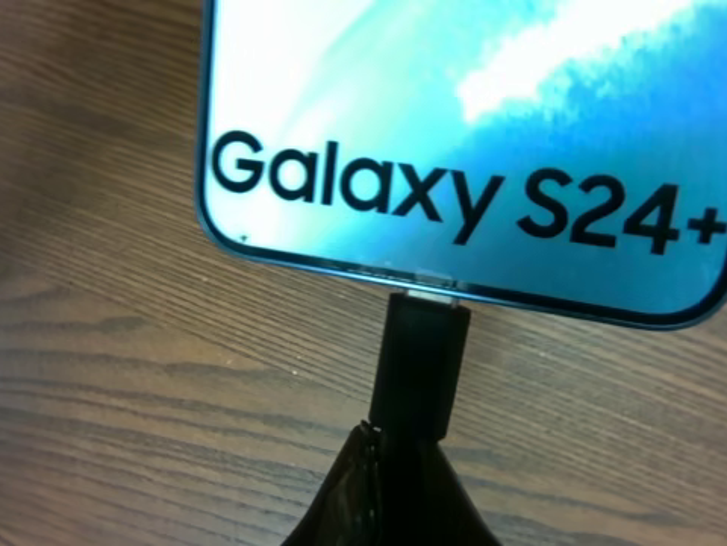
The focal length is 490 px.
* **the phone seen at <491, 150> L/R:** Right.
